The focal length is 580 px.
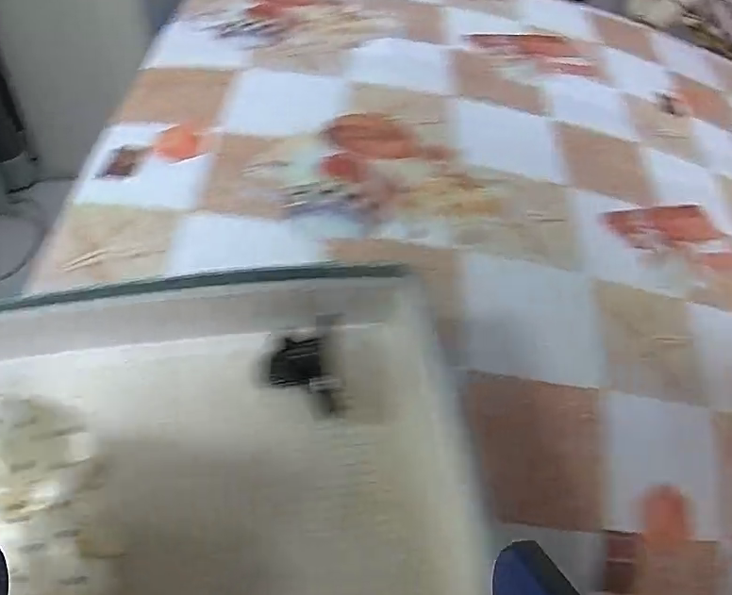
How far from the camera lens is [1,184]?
2.959 feet

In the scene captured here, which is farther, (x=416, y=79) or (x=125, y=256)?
(x=416, y=79)

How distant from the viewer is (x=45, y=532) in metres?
0.138

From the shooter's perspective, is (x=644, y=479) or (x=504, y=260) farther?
(x=504, y=260)

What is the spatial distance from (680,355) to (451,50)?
24.9 cm

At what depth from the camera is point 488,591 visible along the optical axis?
161 millimetres

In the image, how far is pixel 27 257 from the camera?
0.906 m

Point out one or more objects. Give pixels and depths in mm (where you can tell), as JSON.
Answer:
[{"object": "tray", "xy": [151, 295], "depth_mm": 205}, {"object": "white bracelet", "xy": [24, 542]}]

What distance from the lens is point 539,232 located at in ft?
0.958

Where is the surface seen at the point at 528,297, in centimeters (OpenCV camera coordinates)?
(7.7, -0.1, 26.7)

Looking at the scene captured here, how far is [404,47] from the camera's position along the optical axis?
376mm

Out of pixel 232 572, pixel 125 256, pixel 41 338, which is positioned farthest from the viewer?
pixel 125 256

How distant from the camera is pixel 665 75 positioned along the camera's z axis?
0.422m

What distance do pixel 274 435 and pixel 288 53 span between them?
0.854 ft

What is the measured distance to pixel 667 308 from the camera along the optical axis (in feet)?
0.911

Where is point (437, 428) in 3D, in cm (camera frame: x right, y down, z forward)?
(2.6, 4.5, 20.0)

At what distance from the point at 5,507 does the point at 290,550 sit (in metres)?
0.095

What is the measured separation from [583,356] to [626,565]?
9.3cm
